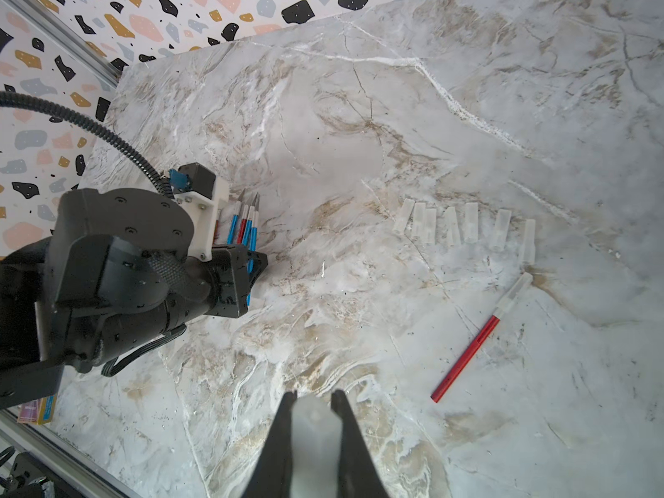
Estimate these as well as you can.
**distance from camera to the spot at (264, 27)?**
The depth is 513 mm.

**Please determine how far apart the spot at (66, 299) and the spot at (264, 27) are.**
Somewhere around 549 mm.

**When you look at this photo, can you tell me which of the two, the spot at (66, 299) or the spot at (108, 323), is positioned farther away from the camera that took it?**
The spot at (108, 323), it's more distant.

